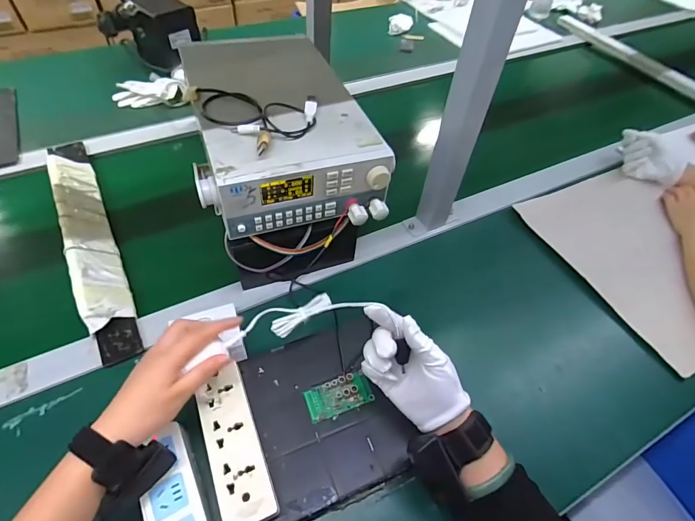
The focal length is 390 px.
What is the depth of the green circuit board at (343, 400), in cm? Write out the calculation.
Edge pixels: (307, 409), (369, 383)
Physical span ~ 8.2 cm
Apparent span = sqrt((369 - 307)**2 + (409 - 383)**2) = 67 px
Depth = focal length * physical span / apparent span = 390 * 8.2 / 67 = 47.7 cm
